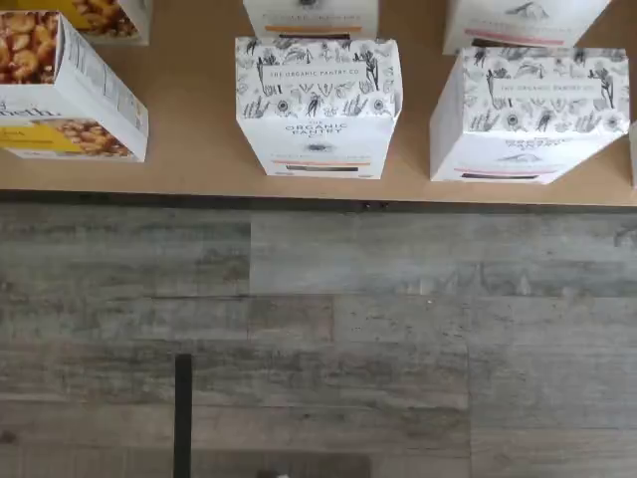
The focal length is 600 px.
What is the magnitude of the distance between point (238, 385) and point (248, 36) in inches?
15.04

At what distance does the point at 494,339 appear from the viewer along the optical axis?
0.667m

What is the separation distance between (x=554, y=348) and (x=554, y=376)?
31 mm

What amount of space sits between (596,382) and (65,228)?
24.49 inches

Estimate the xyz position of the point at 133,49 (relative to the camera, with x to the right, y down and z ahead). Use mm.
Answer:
(-207, -215, 649)

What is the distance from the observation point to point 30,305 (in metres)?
0.691

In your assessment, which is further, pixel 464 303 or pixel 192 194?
pixel 464 303

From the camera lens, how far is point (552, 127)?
44.0 cm

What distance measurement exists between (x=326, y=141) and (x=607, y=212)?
365 millimetres

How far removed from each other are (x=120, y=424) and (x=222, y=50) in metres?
0.425

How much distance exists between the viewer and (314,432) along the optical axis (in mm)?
662

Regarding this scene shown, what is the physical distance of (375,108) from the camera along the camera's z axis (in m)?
0.443

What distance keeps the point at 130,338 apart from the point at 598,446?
0.526 m

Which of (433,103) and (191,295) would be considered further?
(191,295)

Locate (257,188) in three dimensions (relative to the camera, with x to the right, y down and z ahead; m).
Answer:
(-0.073, -0.064, 0.626)

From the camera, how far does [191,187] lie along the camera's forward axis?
2.061 ft

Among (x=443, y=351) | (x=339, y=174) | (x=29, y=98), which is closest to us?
(x=29, y=98)

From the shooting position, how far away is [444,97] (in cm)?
52.6

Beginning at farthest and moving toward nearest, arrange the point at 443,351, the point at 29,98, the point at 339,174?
the point at 443,351 > the point at 339,174 > the point at 29,98

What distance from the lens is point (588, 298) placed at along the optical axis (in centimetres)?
66.9

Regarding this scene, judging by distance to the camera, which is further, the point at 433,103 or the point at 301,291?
the point at 301,291

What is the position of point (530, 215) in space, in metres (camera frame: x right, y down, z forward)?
(0.232, -0.039, 0.684)

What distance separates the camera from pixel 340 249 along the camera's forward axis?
68.8 cm
